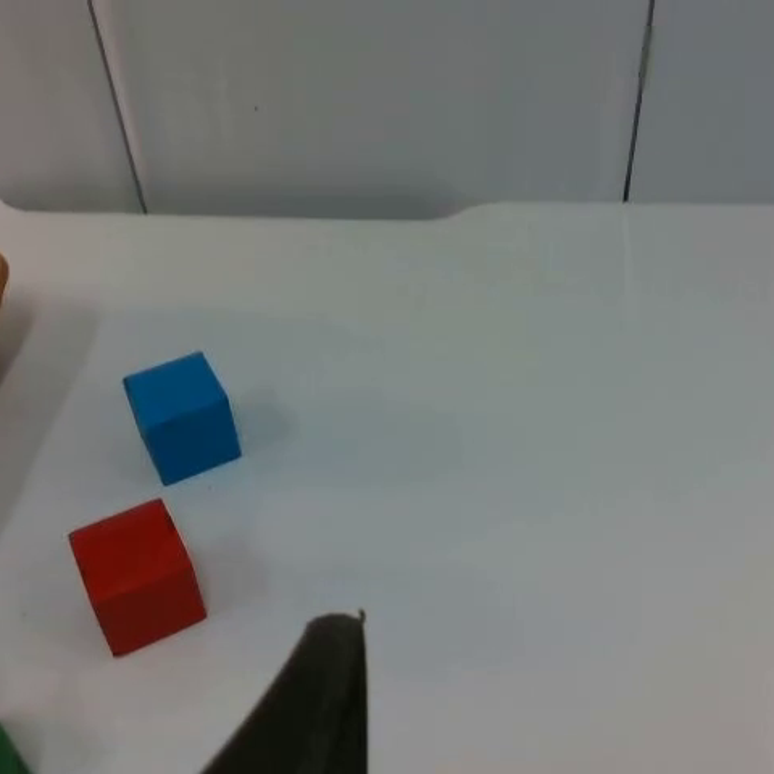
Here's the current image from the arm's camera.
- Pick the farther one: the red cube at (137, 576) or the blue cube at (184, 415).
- That would be the blue cube.
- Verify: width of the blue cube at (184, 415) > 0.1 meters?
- no
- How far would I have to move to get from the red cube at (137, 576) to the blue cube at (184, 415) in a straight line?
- approx 4.4 inches
